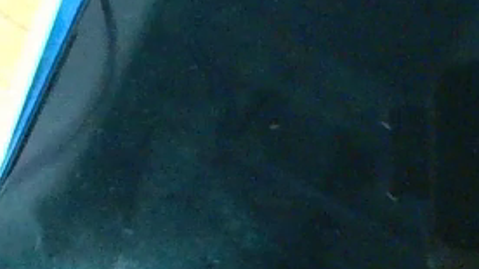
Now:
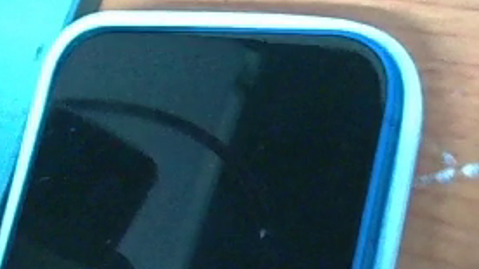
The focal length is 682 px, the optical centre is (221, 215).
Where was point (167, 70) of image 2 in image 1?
out of view
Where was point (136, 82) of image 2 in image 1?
out of view
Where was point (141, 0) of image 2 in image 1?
out of view
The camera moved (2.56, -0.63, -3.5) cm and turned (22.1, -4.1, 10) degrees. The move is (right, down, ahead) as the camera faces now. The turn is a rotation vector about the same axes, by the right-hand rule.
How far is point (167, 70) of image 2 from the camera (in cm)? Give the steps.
Same point in image 1: out of view, so can't triangulate
Depth ≈ 12.2 cm
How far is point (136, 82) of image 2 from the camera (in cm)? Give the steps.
Same point in image 1: out of view, so can't triangulate
Depth ≈ 12.5 cm
